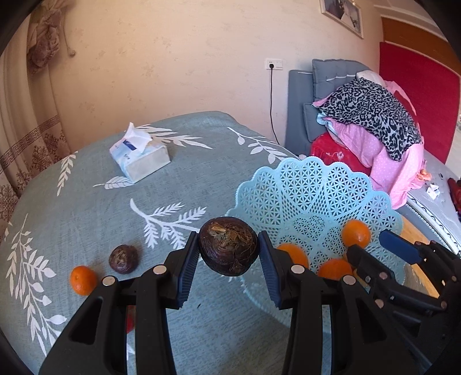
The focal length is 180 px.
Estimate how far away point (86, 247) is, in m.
0.197
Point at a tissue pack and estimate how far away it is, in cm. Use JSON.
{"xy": [140, 157], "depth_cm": 29.2}
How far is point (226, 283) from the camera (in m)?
0.173
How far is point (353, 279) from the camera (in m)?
0.062
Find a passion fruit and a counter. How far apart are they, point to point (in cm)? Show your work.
Passion fruit: at (229, 247), depth ≈ 10.4 cm
Counter: at (95, 208), depth ≈ 25.5 cm
Gap in the image plane ≈ 24.1 cm
Depth gap = 25.5 − 10.4 = 15.1 cm
Distance = √(gap in the image plane² + depth gap²) = √(24.1² + 15.1²) = 28.4 cm
